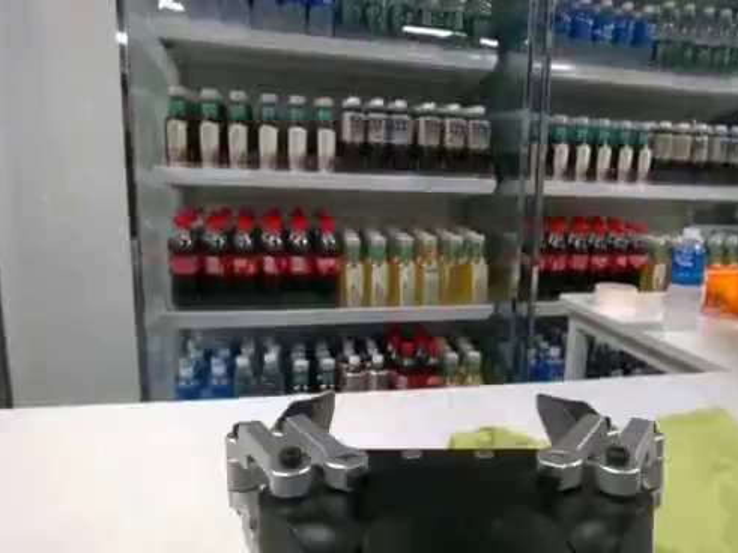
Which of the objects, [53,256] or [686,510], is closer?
[686,510]

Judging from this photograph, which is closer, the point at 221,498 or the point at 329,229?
the point at 221,498

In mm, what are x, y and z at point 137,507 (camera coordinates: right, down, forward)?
(-191, 192, 423)

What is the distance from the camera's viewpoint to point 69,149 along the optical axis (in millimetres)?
1738

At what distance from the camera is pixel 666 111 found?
1652 millimetres

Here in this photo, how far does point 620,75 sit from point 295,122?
0.987 metres

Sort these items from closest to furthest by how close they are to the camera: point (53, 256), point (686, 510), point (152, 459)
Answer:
point (686, 510), point (152, 459), point (53, 256)

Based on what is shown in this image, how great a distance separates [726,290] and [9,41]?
2.188m

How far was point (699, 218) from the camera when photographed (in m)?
1.814

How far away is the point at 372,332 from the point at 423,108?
0.690m

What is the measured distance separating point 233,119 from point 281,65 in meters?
0.267

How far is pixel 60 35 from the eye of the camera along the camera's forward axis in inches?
66.11

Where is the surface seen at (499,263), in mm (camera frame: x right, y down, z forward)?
(372, -36, 1384)

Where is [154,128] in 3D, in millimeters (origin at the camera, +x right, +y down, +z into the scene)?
(-513, -355, 1237)

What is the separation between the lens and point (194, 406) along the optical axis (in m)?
0.615

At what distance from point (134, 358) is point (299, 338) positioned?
28.49 inches

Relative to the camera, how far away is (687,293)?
0.961m

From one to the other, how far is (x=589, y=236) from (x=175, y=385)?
1.270m

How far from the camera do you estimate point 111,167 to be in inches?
68.99

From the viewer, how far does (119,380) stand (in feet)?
6.178

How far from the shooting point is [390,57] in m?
1.333

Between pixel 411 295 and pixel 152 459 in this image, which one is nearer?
pixel 152 459

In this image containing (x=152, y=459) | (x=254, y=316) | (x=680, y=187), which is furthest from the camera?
(x=680, y=187)
